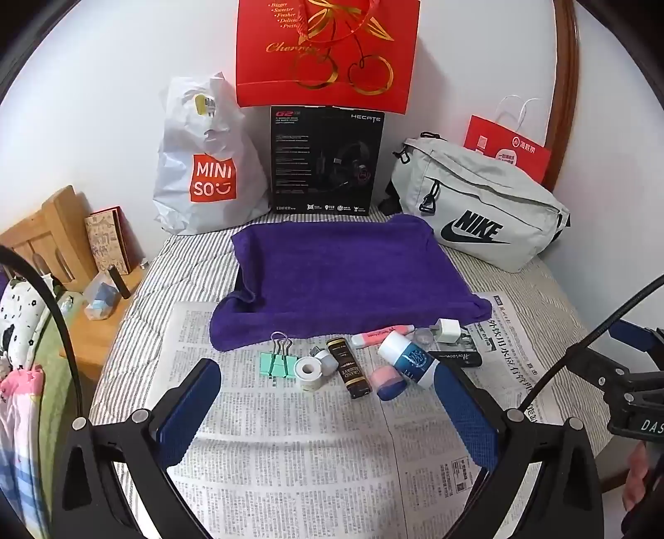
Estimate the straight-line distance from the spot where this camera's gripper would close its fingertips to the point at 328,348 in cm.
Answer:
17.9

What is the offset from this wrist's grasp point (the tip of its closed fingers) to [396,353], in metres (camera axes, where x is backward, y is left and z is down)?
(-0.140, -0.076, 0.038)

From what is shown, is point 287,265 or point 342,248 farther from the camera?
point 342,248

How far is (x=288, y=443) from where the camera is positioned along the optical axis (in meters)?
0.21

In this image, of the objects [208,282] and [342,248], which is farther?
[342,248]

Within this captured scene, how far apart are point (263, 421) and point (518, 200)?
55.2 centimetres

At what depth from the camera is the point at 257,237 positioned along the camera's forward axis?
42.0cm

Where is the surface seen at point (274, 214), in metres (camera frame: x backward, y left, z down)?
(-0.527, 0.115, -0.161)

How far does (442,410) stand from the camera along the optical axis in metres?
0.24

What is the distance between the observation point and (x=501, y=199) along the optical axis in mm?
385

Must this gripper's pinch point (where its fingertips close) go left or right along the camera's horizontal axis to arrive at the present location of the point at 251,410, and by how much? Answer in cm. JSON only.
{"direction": "left", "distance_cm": 8.0}

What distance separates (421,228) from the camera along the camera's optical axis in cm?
45.0

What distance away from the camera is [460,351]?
1.011 ft

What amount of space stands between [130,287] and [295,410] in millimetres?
652

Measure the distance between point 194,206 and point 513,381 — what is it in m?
0.59

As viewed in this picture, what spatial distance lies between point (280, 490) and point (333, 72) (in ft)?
1.87

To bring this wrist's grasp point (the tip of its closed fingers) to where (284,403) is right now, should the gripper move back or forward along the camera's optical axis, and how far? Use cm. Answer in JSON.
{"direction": "forward", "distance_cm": 11.8}

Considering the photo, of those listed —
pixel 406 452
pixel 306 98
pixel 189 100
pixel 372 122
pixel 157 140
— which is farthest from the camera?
pixel 157 140

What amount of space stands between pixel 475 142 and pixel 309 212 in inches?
17.02

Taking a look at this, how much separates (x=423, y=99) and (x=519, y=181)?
277 millimetres

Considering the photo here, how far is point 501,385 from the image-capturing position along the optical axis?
0.855 feet

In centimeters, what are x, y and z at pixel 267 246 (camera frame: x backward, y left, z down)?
(-42.3, 10.3, -7.1)

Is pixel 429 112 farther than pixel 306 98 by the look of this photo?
Yes

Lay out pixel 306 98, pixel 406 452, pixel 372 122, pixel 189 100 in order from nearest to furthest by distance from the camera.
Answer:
pixel 406 452
pixel 189 100
pixel 306 98
pixel 372 122

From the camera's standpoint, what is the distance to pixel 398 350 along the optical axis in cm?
27.1

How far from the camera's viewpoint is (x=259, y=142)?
17.13 inches

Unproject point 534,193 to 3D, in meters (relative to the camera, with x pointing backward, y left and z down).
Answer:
(-0.352, -0.405, -0.186)
